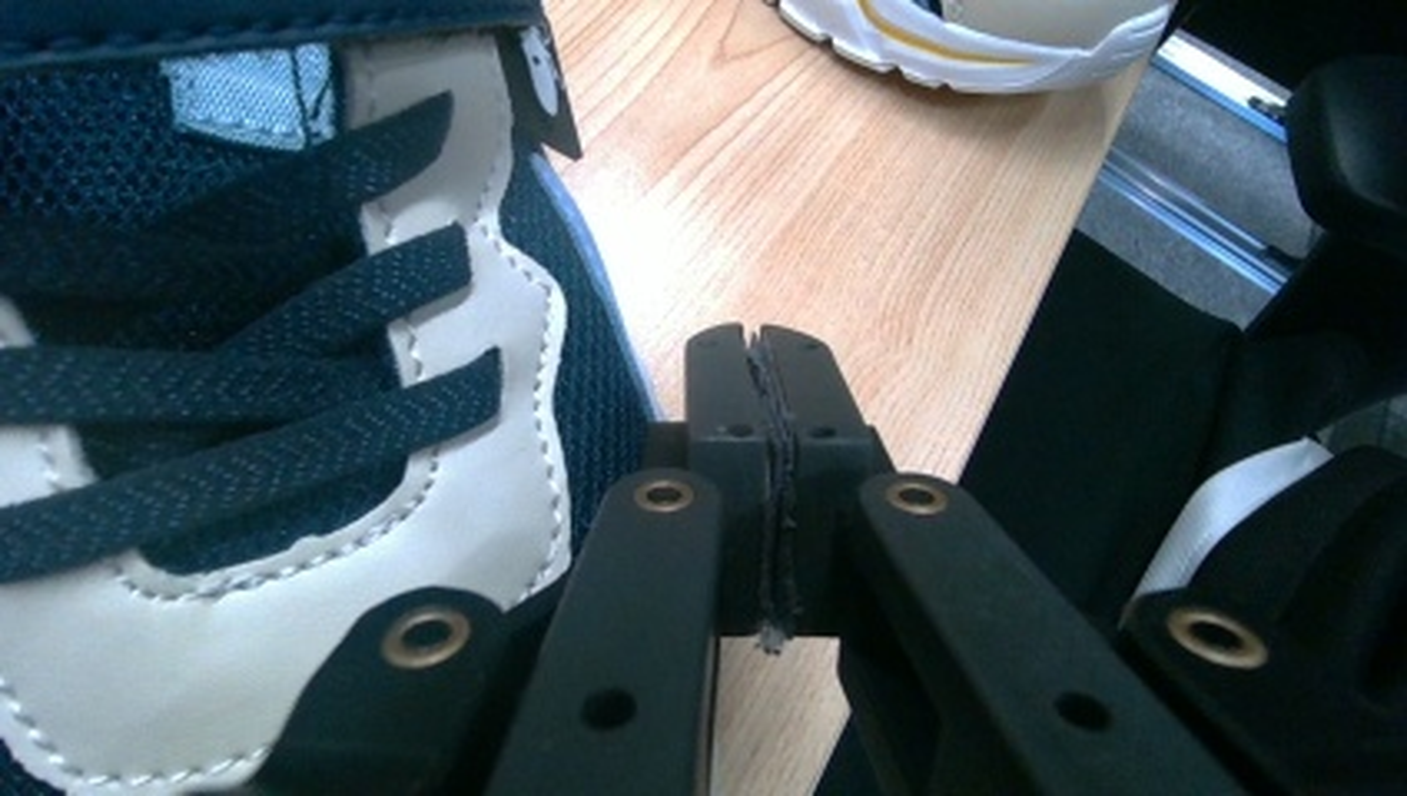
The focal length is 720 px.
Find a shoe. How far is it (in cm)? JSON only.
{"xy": [970, 44], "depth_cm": 17.5}
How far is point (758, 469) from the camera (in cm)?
8.4
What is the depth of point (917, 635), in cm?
6.2
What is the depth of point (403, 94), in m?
0.115
